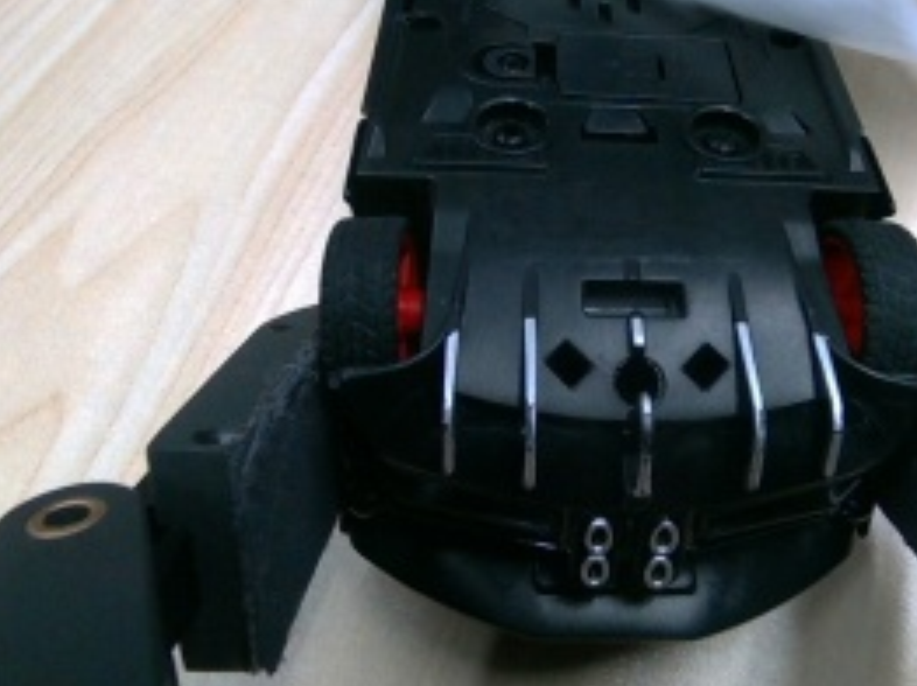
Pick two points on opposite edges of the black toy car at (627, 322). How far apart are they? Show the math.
Physical size: about 8.0 cm
Endpoints: (556, 636), (699, 8)
Apparent size = sqrt((699 - 556)^2 + (636 - 8)^2) = 644 px
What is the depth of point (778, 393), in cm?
6.9
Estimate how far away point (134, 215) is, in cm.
14.6
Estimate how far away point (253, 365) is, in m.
0.073
